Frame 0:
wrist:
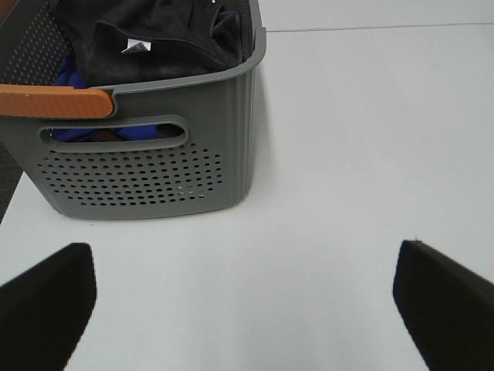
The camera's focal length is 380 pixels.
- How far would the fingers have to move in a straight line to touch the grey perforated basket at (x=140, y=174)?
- It measures 26.3 cm.
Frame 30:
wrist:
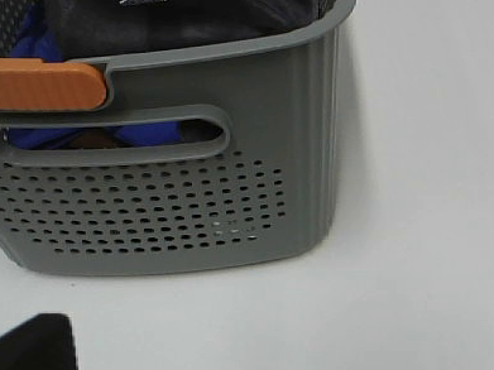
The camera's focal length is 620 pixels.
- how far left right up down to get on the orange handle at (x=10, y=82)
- 13.6 cm to the left and 1.9 cm up should do it.
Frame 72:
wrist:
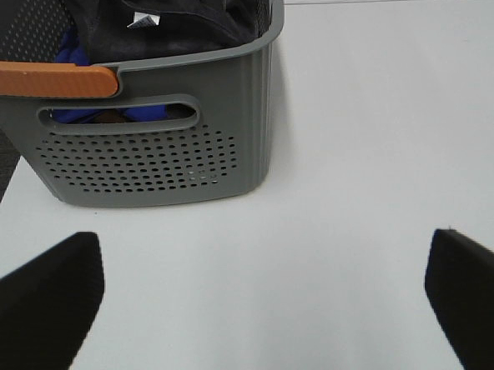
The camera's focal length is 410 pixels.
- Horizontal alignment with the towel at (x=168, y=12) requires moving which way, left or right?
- Left for the towel at (x=168, y=12).
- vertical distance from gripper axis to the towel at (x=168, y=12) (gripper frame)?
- Moving 5.5 cm up aligns it.
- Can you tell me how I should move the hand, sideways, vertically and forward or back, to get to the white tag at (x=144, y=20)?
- It needs 12.0 cm to the left, 4.8 cm up and 34.5 cm forward.
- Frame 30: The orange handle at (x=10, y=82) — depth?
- Its depth is about 27.8 cm.
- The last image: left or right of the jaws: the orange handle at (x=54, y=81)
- Left, I think.
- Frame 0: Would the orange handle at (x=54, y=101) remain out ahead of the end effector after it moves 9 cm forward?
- Yep.
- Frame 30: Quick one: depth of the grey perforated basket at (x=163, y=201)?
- Approximately 36.3 cm.
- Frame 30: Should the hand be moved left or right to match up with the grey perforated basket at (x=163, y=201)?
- That's left.
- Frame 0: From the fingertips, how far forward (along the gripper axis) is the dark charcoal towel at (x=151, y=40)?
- 35.9 cm more.
